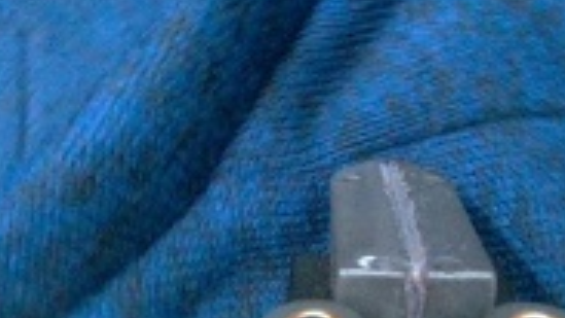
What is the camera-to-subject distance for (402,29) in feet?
0.44

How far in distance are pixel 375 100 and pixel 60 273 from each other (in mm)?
65

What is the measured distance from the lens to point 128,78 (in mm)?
120

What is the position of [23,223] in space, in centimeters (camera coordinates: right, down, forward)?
(-4.4, 1.1, 11.7)

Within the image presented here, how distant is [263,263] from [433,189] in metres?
0.04

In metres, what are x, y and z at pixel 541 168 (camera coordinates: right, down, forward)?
(0.044, 0.002, 0.112)

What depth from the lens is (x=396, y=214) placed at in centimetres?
9.2

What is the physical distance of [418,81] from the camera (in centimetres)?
12.4

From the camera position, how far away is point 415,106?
123 mm

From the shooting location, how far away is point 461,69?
0.411ft

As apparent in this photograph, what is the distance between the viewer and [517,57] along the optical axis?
0.13m

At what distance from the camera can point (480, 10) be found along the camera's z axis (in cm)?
14.2

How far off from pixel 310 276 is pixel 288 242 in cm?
2.9

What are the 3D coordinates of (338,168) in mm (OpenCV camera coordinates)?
(10, 2, 123)

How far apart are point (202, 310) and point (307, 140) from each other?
3.7 cm

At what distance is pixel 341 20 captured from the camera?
136 millimetres

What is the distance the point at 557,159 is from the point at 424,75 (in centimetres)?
2.8
